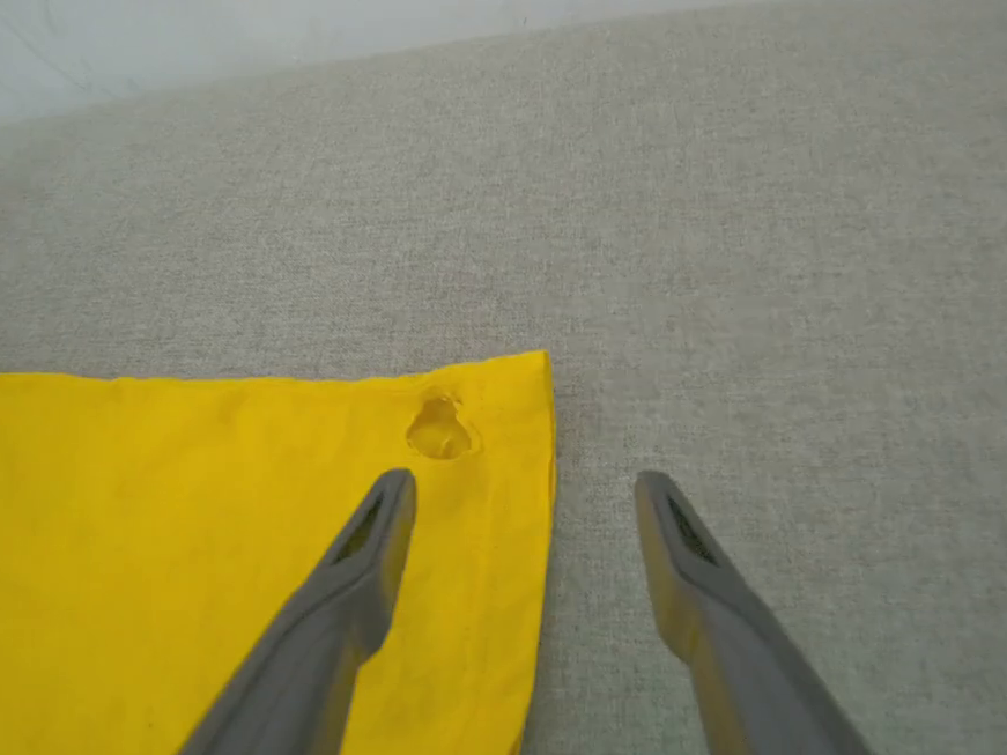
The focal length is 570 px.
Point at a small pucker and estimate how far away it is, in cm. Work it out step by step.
Position in the image: (438, 429)
Edges: (430, 458), (457, 403)
Apparent size = √((457 - 430)² + (458 - 403)²) = 61 px
True size ≈ 1.7 cm
Distance from the camera = focal length × true size / apparent size = 570 × 1.7 / 61 = 15.9 cm
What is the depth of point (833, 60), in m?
0.234
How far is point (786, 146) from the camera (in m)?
0.210
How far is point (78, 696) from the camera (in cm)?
15.1
